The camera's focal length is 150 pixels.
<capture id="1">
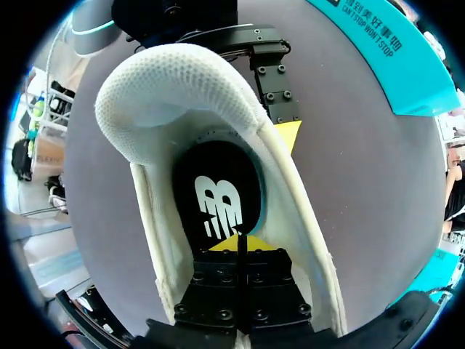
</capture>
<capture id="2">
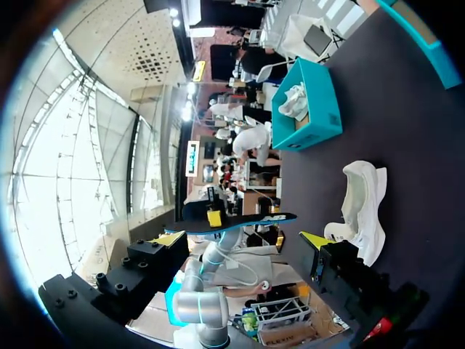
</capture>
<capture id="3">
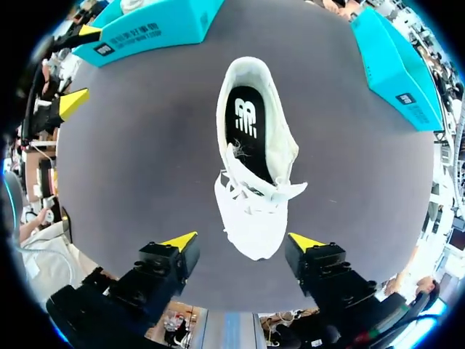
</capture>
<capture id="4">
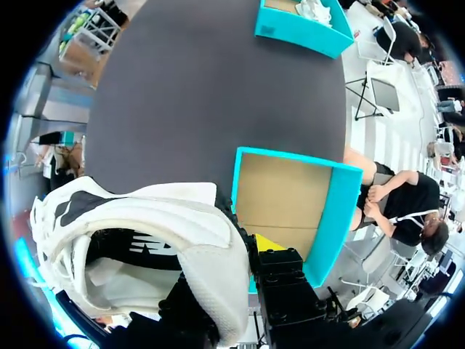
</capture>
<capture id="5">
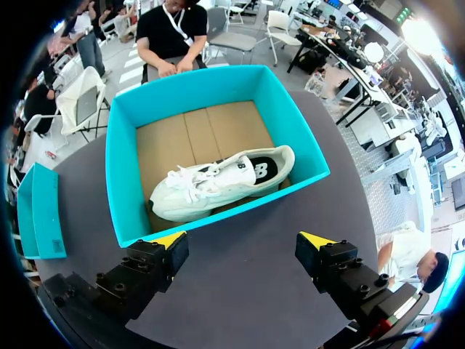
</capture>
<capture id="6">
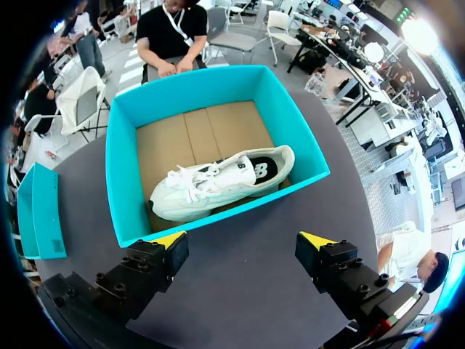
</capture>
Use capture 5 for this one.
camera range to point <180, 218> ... 26.3 cm
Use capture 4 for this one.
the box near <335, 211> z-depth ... 37.4 cm
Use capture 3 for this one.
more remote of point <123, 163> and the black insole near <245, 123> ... point <123, 163>
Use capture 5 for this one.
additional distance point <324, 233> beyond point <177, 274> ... 9.2 cm
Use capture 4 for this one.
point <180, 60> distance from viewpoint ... 34.3 cm
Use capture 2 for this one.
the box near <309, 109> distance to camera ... 40.4 cm
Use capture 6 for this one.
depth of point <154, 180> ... 31.4 cm
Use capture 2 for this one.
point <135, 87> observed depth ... 425.5 cm
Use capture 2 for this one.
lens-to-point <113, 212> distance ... 375.9 cm
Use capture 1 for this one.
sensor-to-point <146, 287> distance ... 14.3 cm
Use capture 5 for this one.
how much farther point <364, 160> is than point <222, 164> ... 132.6 cm
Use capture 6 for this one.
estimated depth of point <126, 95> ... 21.9 cm
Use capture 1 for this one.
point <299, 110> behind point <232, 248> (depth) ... 4.7 cm
